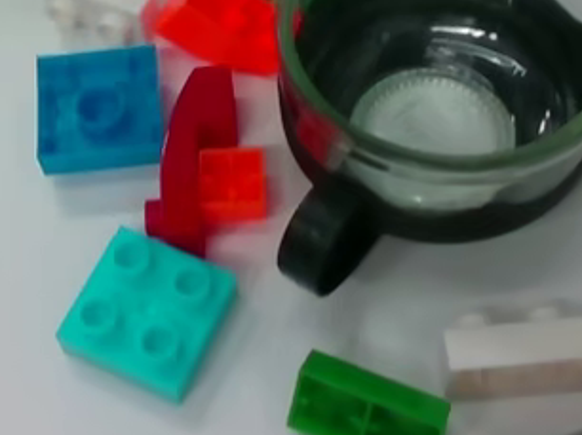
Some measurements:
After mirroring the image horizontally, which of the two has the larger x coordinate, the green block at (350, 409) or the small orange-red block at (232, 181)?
the small orange-red block
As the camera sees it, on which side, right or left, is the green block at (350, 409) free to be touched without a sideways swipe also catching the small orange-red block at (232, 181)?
right
